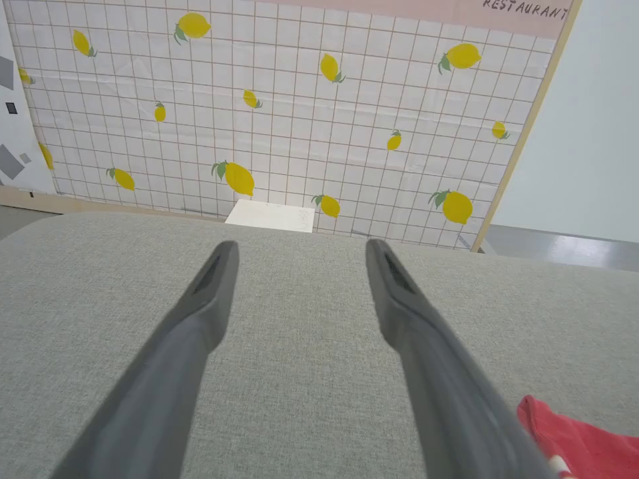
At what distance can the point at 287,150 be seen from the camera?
0.833 metres

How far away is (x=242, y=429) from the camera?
19.2 centimetres

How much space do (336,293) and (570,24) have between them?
802 mm

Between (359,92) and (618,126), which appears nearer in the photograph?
(359,92)

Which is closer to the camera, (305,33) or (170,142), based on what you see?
(305,33)

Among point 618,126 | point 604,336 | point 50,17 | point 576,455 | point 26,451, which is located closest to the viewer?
point 26,451

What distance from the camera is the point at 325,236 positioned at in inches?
16.01

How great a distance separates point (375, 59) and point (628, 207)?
972 millimetres

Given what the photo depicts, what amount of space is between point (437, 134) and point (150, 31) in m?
0.713

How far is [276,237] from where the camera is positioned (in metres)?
0.391

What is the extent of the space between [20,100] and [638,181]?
5.897 ft

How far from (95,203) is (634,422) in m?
1.175

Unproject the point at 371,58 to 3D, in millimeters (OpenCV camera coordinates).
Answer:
(115, -403, 718)

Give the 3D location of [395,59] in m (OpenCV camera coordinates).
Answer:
(0.167, -0.399, 0.720)

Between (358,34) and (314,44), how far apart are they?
0.096 m

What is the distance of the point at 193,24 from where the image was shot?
680 mm

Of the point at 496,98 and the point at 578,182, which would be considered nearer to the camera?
the point at 496,98

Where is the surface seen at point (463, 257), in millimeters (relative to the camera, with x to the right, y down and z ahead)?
(171, 20, 406)

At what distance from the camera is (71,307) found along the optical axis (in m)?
0.251

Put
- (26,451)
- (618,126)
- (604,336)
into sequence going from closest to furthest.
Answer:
(26,451) → (604,336) → (618,126)

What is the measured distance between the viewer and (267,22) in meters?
0.680

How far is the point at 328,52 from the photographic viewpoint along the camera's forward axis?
71.2cm

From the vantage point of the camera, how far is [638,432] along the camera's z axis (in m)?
0.223
